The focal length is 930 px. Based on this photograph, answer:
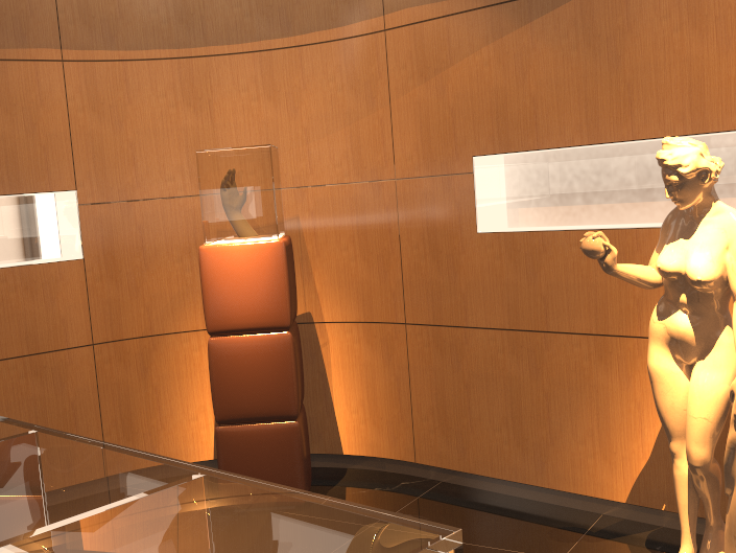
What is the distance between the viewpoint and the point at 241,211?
16.0 ft

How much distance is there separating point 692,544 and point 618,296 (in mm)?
1201

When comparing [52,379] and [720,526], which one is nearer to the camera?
[720,526]

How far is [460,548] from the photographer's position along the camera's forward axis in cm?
139

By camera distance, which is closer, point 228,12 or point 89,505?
point 89,505

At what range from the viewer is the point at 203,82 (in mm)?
5602

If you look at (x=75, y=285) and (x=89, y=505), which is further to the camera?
(x=75, y=285)

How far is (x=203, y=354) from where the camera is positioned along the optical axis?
574 cm

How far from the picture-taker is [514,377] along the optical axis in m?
4.93

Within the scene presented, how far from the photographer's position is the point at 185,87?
5.59 meters

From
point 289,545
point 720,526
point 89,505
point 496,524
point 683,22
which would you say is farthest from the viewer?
point 496,524

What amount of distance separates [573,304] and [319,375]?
1765 mm

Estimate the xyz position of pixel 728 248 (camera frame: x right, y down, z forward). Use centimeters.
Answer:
(132, -10, 346)

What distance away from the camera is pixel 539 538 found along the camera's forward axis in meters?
4.47

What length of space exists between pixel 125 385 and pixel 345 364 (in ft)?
4.41

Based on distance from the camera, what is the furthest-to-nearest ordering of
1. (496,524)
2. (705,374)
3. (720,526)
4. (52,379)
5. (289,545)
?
(52,379) → (496,524) → (720,526) → (705,374) → (289,545)

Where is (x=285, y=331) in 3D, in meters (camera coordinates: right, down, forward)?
(-0.44, 0.30, 4.93)

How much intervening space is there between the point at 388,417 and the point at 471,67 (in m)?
2.09

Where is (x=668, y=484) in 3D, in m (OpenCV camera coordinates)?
(1.42, 0.98, 4.42)

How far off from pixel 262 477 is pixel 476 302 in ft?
4.90

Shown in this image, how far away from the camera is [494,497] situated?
16.7 feet

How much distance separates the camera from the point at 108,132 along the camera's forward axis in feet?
17.9

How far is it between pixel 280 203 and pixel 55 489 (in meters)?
3.52
